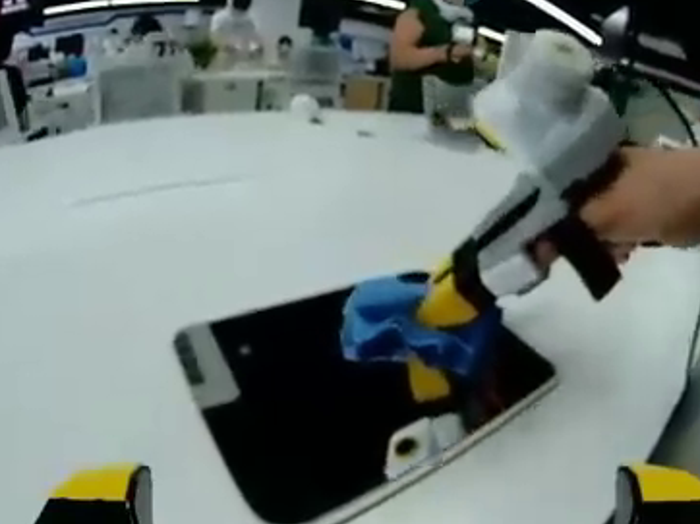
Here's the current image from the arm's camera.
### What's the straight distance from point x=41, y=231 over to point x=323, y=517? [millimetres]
445 mm

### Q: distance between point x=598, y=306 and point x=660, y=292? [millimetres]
148 mm

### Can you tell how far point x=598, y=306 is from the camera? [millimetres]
364 mm

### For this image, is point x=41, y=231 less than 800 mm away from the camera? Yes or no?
yes

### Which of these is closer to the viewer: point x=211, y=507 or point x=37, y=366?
point x=211, y=507

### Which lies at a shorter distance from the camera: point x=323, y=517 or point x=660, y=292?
point x=323, y=517

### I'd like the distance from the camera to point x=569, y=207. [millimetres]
195 mm

